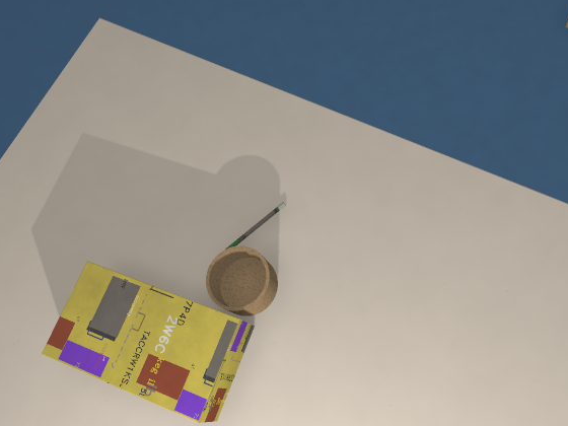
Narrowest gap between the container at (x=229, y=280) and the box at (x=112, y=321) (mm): 6 mm
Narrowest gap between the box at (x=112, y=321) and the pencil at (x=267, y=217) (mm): 80 mm
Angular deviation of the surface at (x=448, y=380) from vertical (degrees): 90°
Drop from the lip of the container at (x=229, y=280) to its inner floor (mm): 51 mm
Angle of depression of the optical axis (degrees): 69°
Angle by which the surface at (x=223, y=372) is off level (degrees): 89°
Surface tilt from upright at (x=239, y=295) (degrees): 90°
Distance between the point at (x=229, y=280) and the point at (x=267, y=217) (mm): 112 mm
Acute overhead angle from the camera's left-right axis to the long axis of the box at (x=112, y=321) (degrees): 22°
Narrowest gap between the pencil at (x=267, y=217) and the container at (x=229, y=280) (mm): 15 mm
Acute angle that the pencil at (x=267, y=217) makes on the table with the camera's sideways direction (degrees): 38°
